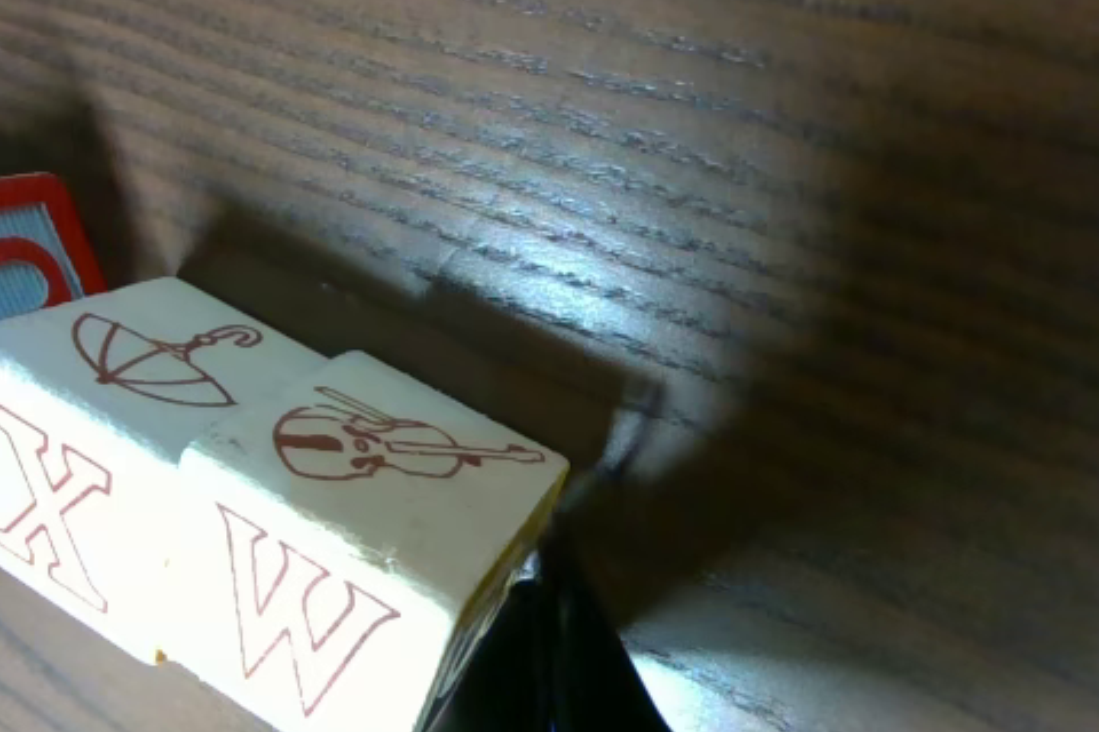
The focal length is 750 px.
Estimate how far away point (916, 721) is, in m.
0.08
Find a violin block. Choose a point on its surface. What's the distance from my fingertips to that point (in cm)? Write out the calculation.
Where the fingertips would meet: at (538, 644), depth ≈ 9.5 cm
Violin block: at (360, 522), depth ≈ 7.1 cm
Forward = object depth - fingertip depth = 7.1 - 9.5 = -2.4 cm
Right of the fingertips ≈ -1.7 cm
Down from the fingertips ≈ -2.0 cm
Distance = √(forward² + right² + down²) = √((-2.4)² + (-1.7)² + (-2.0)²) = 3.6 cm
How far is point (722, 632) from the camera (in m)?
0.09
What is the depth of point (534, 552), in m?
0.10
